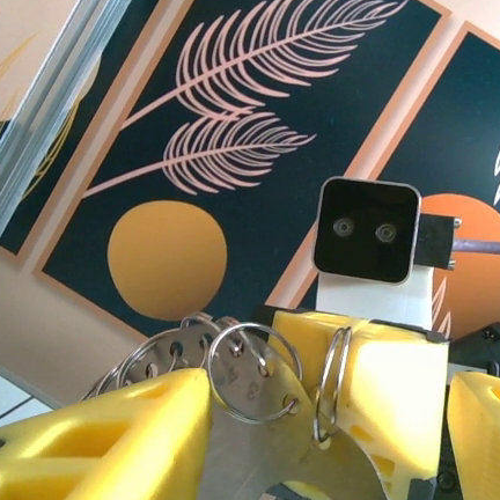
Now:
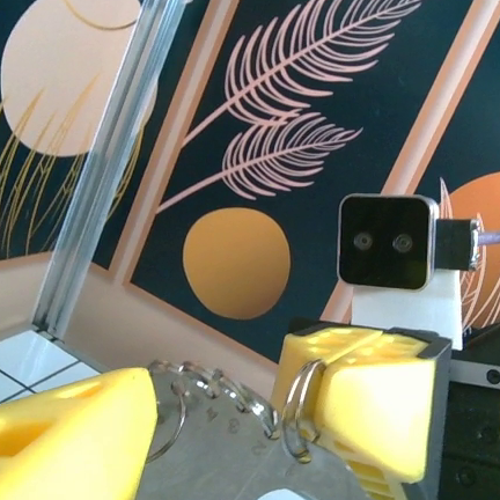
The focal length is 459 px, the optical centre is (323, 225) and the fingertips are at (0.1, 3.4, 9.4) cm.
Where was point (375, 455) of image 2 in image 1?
[396, 445]
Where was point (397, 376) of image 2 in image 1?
[415, 356]
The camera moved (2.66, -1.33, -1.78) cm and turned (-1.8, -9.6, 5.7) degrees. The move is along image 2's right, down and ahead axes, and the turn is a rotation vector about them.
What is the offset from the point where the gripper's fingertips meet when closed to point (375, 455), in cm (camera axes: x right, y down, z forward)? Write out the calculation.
Match in image 1: (396, 445)
Lens distortion: small
Corrected for the turn = (396, 445) rotated by (1.8, 9.6, -5.7) degrees = (498, 425)
Shift in x = 498 - 375 = 123 px
Pixels from centre = 498 - 323 = 175 px
Depth = (focal length * move right - pixels from centre * move ahead) / shift = (459 * 2.66 - 175 * (-1.78)) / 123 = (1220.94 - (-311.5)) / 123 = 1532.44 / 123 = 12.5 cm
Right of the camera = (x - centre x) * depth / focal length = (375 - 323) * 12.5 / 459 = 1.4 cm
Down from the camera = (y - centre y) * depth / focal length = (455 - 225) * 12.5 / 459 = 6.3 cm
From the fingertips = (right, down, depth) - fingertips = (1.4, 6.3, 12.5) - (0.1, 3.4, 9.4) = (1.3, 2.9, 3.1) cm
Between the fingers? no
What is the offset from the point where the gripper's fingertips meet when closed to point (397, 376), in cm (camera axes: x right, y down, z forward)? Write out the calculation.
Match in image 1: (415, 356)
Lens distortion: small
Corrected for the turn = (415, 356) rotated by (1.8, 9.6, -5.7) degrees = (510, 333)
Shift in x = 510 - 397 = 113 px
Pixels from centre = 510 - 323 = 187 px
Depth = (focal length * move right - pixels from centre * move ahead) / shift = (459 * 2.66 - 187 * (-1.78)) / 113 = (1220.94 - (-332.86)) / 113 = 1553.8 / 113 = 13.8 cm
Right of the camera = (x - centre x) * depth / focal length = (397 - 323) * 13.8 / 459 = 2.2 cm
Down from the camera = (y - centre y) * depth / focal length = (376 - 225) * 13.8 / 459 = 4.5 cm
From the fingertips = (right, down, depth) - fingertips = (2.2, 4.5, 13.8) - (0.1, 3.4, 9.4) = (2.1, 1.1, 4.4) cm
Between the fingers? no
